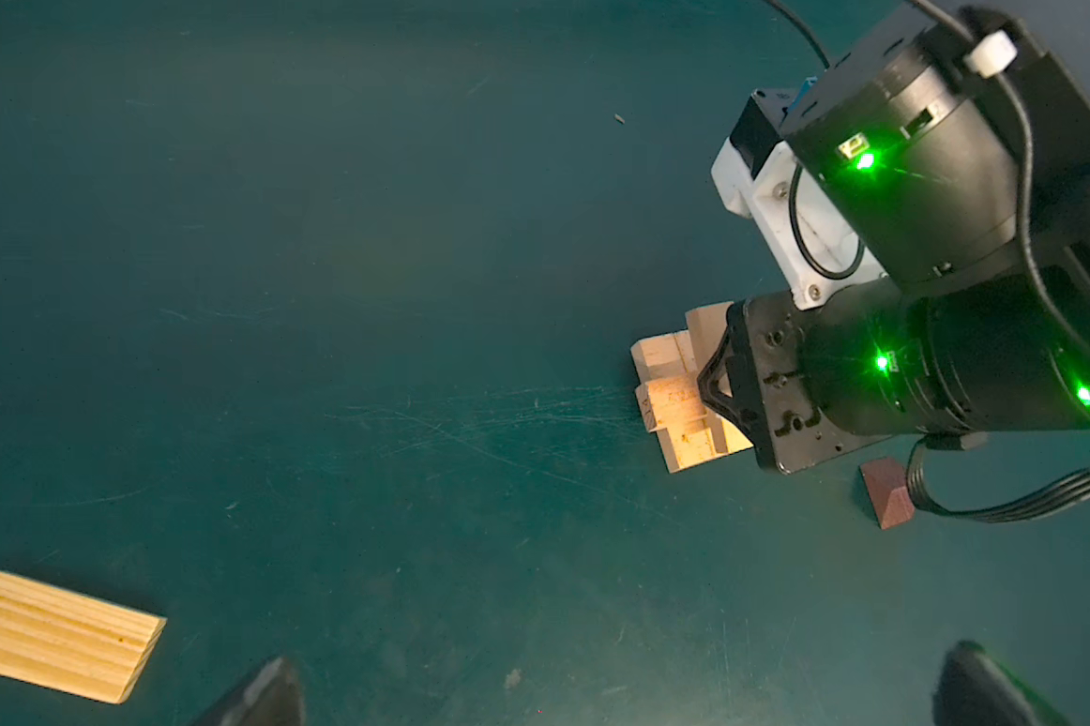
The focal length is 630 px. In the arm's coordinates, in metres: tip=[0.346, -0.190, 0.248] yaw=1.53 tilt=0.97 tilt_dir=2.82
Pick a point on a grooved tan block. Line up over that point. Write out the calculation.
Grooved tan block: pixel (35, 634)
Spot straight below the gripper: (421, 662)
Error right in the image ~ -0.144 m
Error up in the image ~ 0.010 m
Image right, in the arm's axes = (cos(yaw), sin(yaw)) = (cos(1.53), sin(1.53)) = (0.041, 0.999)
Image up, in the arm's axes = (-sin(yaw), cos(yaw)) = (-0.999, 0.041)
Move = error right * image right + error up * image up = -0.144 * (0.041, 0.999) + 0.010 * (-0.999, 0.041) = (-0.016, -0.143) m
New position = tip + move = (0.346, -0.190) + (-0.016, -0.143) = (0.330, -0.333) m
Distance to move = sqrt((-0.016)**2 + (-0.143)**2) = 0.144 m
Already lined up (within 0.02 m)? 0.144 >= 0.02, so no
